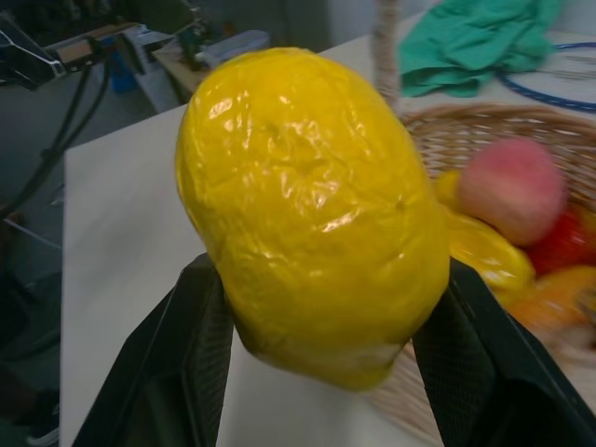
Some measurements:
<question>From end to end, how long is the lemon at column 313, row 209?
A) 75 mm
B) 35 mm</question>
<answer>A</answer>
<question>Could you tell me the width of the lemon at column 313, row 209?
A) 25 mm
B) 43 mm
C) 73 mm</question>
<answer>B</answer>
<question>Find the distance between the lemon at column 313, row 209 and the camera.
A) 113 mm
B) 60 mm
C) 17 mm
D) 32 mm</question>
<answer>B</answer>
